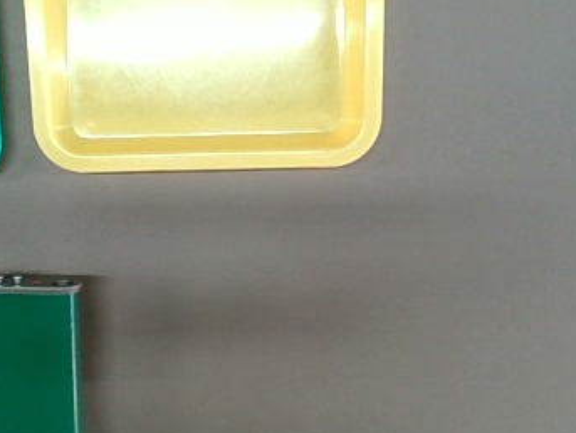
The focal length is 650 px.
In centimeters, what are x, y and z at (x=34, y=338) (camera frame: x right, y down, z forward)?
(-18.9, 9.1, 46.3)

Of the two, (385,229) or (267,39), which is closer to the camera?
(267,39)

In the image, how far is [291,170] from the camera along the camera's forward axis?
52.7 centimetres

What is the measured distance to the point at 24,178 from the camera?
504mm

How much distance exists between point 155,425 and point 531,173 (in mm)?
378

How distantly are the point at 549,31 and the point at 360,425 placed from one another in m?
0.36

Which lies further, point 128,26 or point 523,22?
point 523,22

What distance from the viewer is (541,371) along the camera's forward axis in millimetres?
582

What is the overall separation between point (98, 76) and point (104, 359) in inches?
9.28

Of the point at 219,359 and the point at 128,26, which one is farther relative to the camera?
the point at 219,359

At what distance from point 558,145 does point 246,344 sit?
301 millimetres

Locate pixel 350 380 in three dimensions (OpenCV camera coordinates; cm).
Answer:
(5.2, 14.1, 56.4)

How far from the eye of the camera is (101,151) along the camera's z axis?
0.49 metres

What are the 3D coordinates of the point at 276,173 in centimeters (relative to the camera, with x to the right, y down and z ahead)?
(-1.1, -3.4, 52.6)

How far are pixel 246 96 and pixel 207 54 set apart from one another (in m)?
0.04

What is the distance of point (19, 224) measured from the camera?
510 mm

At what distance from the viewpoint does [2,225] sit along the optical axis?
20.02 inches

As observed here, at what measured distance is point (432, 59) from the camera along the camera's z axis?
526mm

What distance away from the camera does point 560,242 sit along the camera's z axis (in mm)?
564

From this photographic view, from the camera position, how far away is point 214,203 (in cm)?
52.5

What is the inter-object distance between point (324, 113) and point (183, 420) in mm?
286
